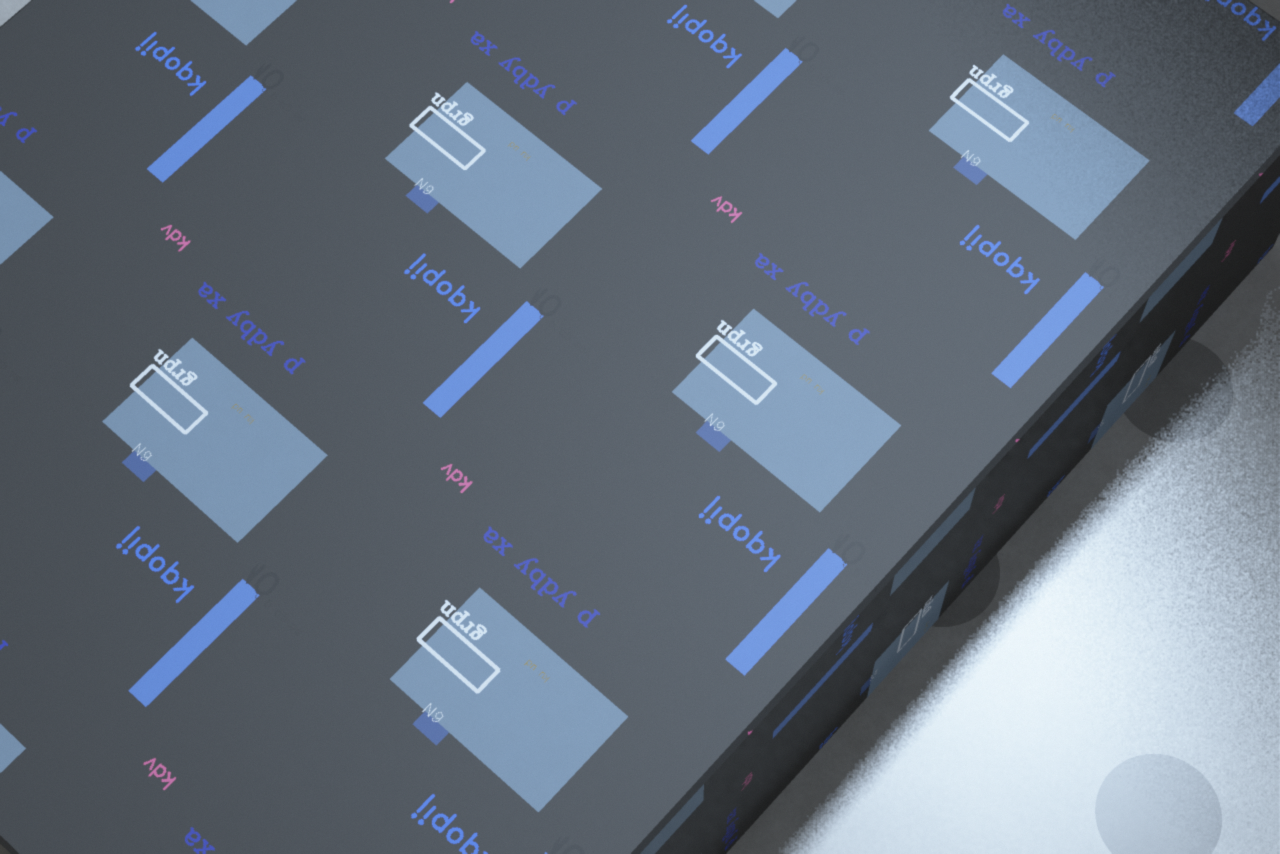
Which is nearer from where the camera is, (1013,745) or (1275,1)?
(1013,745)

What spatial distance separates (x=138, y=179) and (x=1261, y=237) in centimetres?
17.7

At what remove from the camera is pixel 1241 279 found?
1.342 ft

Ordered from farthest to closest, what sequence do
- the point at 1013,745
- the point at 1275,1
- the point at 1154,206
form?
the point at 1275,1, the point at 1013,745, the point at 1154,206

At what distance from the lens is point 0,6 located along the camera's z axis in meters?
0.438

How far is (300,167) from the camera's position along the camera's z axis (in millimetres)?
359

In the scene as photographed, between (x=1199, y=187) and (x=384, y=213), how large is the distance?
117 millimetres

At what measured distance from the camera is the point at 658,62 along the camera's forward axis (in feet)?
1.198

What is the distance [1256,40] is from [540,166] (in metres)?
0.108

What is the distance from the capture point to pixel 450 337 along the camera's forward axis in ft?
1.141

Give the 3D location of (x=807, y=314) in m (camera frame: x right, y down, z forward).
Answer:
(0.024, -0.016, 0.348)

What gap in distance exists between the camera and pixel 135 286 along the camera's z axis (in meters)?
0.352

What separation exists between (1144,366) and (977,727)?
62mm

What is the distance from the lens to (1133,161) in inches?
14.06

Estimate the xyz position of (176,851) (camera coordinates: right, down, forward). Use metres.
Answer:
(-0.060, 0.055, 0.319)

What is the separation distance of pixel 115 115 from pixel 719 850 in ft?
0.461

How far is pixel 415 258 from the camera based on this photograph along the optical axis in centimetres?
35.3

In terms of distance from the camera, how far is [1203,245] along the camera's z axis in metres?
0.357

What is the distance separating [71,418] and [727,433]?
0.300 feet

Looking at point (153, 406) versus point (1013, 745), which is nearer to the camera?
point (153, 406)

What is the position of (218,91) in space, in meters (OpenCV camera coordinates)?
(-0.062, -0.050, 0.365)

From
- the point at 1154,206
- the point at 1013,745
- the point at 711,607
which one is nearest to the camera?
the point at 711,607
